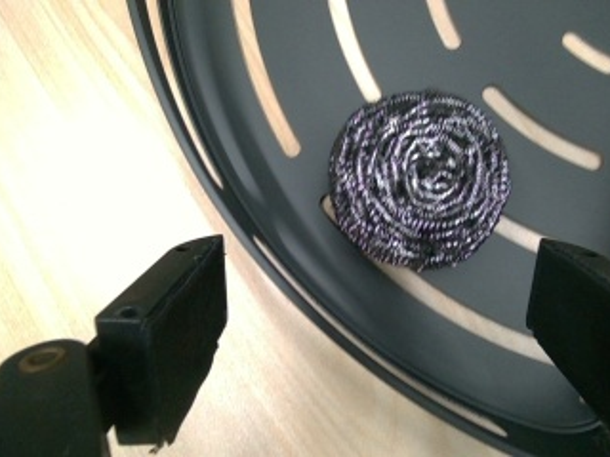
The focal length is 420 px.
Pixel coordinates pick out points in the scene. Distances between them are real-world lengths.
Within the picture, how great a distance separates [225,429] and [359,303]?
0.245 ft

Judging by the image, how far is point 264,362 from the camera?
0.171 m

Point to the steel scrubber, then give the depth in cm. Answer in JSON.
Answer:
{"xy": [420, 178], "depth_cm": 12.9}

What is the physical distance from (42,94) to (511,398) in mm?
233

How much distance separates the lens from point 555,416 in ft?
0.517

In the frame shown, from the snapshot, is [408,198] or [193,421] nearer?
[408,198]

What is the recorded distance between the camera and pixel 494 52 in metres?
0.167

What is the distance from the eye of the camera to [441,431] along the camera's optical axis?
0.534ft

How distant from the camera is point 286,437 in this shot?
0.553ft

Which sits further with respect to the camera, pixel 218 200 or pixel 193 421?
pixel 193 421

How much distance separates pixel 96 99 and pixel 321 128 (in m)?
0.097

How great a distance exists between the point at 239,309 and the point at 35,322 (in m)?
0.086

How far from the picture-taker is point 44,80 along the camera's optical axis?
7.28 inches

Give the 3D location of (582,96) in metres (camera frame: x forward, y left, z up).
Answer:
(0.163, -0.115, 0.055)

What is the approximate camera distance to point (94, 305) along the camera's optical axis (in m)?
0.179

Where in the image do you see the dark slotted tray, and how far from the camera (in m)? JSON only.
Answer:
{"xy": [599, 122], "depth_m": 0.162}

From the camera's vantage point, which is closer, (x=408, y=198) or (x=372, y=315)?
(x=408, y=198)

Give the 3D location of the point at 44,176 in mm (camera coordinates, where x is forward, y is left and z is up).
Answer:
(183, 109, 22)

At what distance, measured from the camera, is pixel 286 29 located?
175mm
